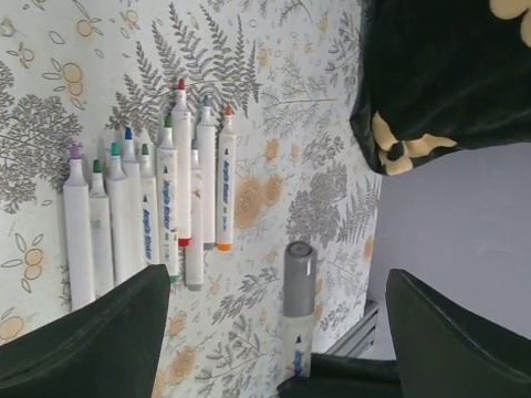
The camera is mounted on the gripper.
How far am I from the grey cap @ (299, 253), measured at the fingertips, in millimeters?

25

